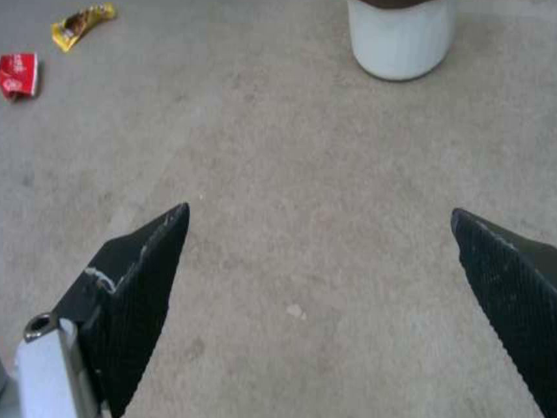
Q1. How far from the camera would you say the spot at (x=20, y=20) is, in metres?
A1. 1.157 m.

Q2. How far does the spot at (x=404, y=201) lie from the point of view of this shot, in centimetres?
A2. 49.0 cm.

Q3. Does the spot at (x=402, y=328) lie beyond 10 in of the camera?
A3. Yes.

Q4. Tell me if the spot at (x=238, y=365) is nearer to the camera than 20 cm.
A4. No.

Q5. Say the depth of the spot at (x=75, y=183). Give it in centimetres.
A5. 67.0 cm.

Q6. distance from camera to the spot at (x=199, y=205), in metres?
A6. 0.569 m.

